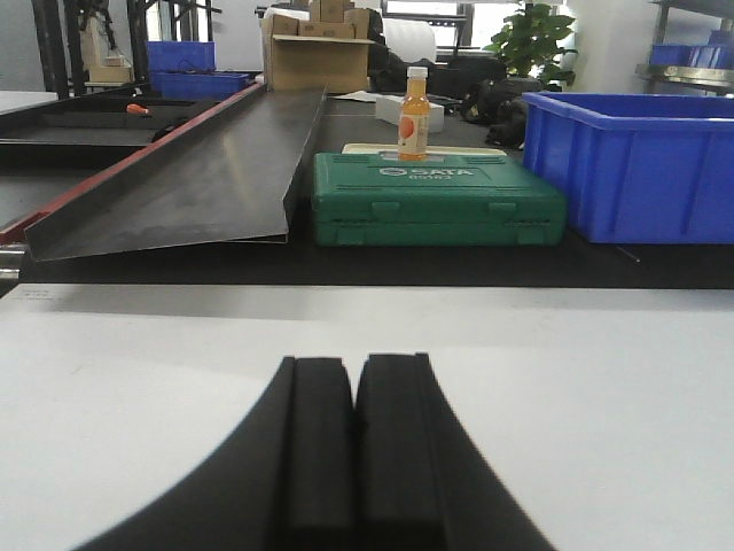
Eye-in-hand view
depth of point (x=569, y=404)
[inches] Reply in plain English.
Around 20.1 in.
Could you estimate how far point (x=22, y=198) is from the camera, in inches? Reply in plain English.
Maybe 50.3 in.
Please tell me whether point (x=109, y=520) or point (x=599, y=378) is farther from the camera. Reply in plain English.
It's point (x=599, y=378).
